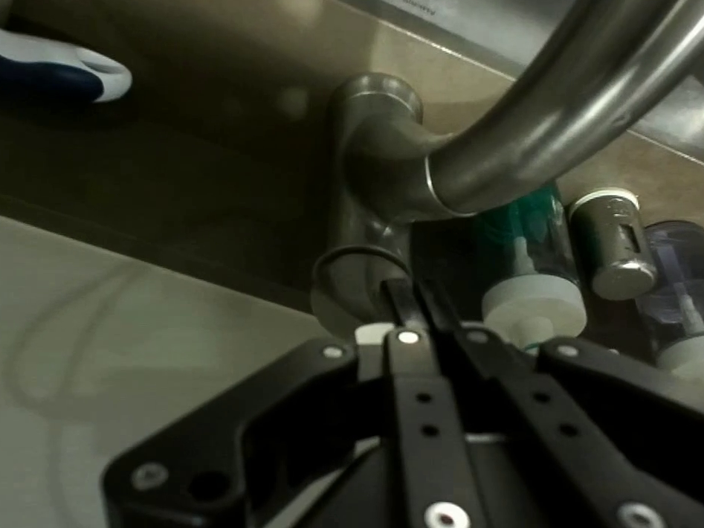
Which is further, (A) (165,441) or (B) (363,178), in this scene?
(B) (363,178)

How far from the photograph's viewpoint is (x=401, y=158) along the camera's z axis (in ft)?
0.721

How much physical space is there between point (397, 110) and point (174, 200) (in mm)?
158

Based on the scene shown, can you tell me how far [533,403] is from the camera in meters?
0.098

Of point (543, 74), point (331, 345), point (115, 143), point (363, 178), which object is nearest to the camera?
point (331, 345)

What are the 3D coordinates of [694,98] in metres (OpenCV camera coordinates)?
(0.241, -0.117, 0.404)

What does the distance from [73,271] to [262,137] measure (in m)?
0.155

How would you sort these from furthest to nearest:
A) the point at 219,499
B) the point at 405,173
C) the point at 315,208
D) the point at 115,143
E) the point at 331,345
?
1. the point at 315,208
2. the point at 115,143
3. the point at 405,173
4. the point at 331,345
5. the point at 219,499

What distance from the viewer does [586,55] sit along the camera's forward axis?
13.6 cm

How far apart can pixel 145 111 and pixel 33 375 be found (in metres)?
0.192

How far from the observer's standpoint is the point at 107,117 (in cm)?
36.4

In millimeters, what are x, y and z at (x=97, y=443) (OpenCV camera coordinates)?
(-135, 95, 281)

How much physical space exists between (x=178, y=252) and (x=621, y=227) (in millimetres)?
297

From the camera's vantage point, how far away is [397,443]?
8.7 centimetres

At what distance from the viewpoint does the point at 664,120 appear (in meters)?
0.388

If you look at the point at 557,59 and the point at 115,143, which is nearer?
the point at 557,59

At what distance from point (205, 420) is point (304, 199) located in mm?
313

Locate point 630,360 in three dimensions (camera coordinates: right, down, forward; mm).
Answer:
(60, 21, 122)

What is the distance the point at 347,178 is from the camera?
0.286m

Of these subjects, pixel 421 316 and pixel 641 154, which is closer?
pixel 421 316

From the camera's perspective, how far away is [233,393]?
0.106m

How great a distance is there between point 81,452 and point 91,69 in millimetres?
215

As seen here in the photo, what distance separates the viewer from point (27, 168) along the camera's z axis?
0.329 meters
